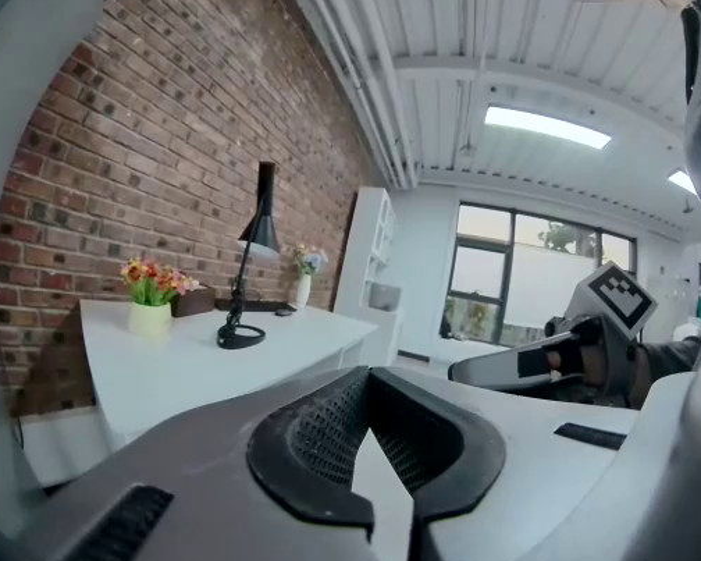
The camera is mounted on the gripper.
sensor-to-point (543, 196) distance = 7.4 feet
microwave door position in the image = not found
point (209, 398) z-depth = 1.0 feet
